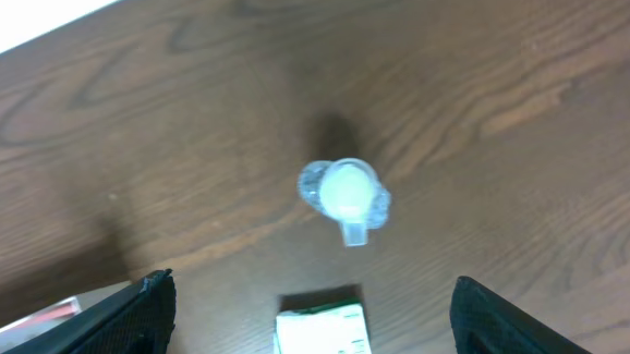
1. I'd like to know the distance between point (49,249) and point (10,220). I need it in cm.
6.1 cm
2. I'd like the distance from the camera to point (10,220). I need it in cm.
40.1 cm
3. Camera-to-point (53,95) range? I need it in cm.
42.0 cm
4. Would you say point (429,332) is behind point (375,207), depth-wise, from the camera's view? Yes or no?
yes
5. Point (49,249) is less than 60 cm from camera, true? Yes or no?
yes
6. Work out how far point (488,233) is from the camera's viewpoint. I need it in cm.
38.1 cm
